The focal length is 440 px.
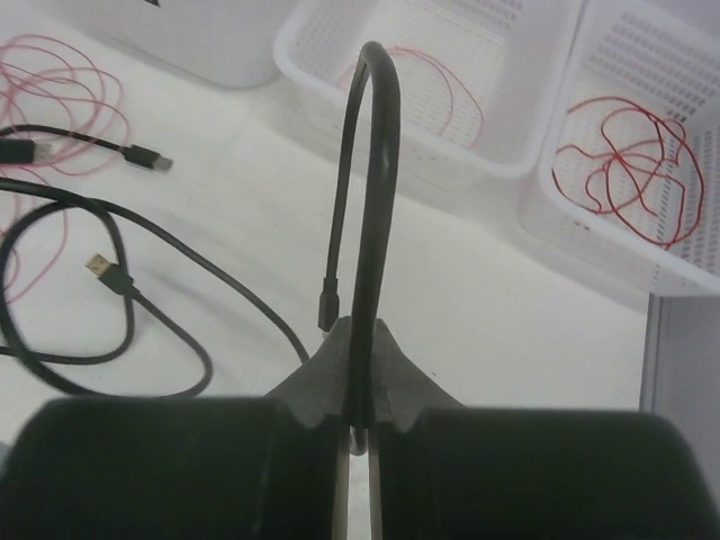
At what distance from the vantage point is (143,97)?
1.512 ft

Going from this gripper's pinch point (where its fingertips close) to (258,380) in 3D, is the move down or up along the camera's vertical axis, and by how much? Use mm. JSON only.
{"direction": "down", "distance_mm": 75}

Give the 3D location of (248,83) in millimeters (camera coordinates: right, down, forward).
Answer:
(-124, -210, 478)

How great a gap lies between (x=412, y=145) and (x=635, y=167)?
0.353 meters

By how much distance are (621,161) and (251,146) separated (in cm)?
46.5

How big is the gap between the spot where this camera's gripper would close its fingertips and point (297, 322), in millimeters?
271

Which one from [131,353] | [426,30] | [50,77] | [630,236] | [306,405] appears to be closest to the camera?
[306,405]

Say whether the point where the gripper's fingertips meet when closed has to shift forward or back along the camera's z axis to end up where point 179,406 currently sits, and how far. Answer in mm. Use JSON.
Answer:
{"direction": "back", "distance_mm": 116}

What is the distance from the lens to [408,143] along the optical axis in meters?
0.398

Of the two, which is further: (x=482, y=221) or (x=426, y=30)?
(x=426, y=30)

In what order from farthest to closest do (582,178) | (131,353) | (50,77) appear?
(582,178)
(50,77)
(131,353)

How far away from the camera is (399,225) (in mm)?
472

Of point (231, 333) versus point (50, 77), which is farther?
point (50, 77)

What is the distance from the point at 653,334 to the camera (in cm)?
49.7

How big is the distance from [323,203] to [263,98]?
0.474 feet

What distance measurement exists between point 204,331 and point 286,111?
0.261m

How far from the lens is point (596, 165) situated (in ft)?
1.814

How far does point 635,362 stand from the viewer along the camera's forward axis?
474 mm

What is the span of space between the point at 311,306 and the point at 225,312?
79 millimetres

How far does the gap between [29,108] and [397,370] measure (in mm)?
510

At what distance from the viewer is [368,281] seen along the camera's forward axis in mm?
102

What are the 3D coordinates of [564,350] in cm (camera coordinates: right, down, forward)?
(21.4, 7.9, 46.1)

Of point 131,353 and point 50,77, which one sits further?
point 50,77

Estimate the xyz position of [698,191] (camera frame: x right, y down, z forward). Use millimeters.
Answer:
(426, -107, 550)

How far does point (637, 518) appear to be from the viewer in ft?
0.095

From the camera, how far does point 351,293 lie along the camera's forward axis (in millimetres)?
442

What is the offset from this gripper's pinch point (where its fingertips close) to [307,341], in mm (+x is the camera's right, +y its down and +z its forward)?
(-48, 43, 259)
